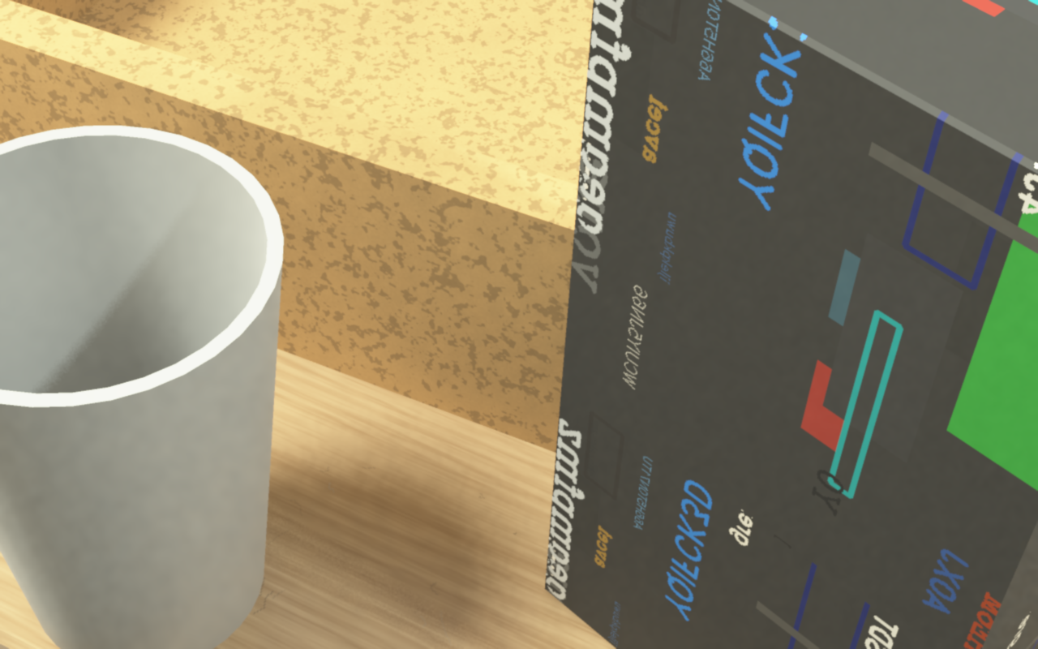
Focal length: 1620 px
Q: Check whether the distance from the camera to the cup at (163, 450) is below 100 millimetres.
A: no
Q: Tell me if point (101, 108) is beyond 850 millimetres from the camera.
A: no
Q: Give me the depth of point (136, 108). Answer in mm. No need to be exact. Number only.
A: 383
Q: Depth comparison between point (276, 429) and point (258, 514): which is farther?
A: point (276, 429)
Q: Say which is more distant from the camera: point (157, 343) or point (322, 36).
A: point (322, 36)
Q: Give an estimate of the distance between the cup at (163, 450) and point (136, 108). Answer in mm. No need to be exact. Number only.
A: 119
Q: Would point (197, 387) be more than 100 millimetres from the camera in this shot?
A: yes
